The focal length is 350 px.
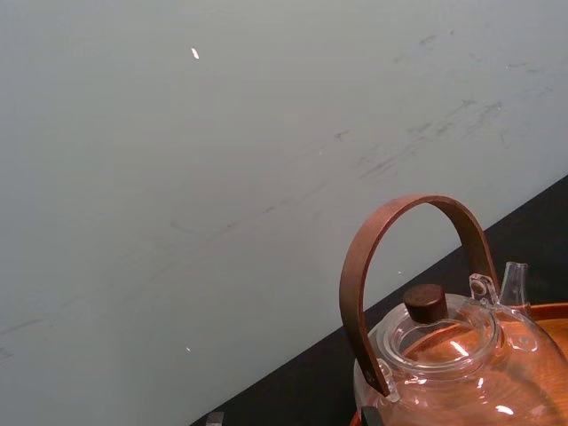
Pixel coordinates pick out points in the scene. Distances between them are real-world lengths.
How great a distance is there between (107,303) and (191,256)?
0.103 metres

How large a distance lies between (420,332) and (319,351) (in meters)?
0.229

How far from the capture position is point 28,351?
14.71 inches

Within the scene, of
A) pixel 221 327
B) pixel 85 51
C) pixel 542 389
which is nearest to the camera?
pixel 542 389

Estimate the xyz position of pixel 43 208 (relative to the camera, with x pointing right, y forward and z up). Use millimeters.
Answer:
(-246, 352, 5)

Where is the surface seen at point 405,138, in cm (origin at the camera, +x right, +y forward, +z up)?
(14.7, 43.7, 9.4)

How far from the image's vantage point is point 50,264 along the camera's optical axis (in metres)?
0.363

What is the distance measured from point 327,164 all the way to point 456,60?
211mm

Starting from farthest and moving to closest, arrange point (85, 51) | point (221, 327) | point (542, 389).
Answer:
1. point (221, 327)
2. point (85, 51)
3. point (542, 389)

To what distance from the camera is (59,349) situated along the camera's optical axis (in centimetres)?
38.1

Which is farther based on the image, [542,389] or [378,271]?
[378,271]

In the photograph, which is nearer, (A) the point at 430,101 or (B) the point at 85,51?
(B) the point at 85,51

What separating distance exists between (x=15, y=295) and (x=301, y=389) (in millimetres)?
317

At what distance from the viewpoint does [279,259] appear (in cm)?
42.2

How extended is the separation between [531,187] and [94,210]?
1.865ft

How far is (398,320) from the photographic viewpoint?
244mm

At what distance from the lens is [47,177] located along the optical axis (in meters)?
0.348

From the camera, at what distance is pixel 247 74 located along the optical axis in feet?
1.230

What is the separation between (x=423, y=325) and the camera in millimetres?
217

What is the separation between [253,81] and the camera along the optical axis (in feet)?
1.240

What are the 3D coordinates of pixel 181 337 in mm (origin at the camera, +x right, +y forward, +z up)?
(-124, 412, -146)

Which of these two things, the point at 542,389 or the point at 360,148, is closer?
the point at 542,389

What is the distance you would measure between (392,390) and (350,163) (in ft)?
0.883
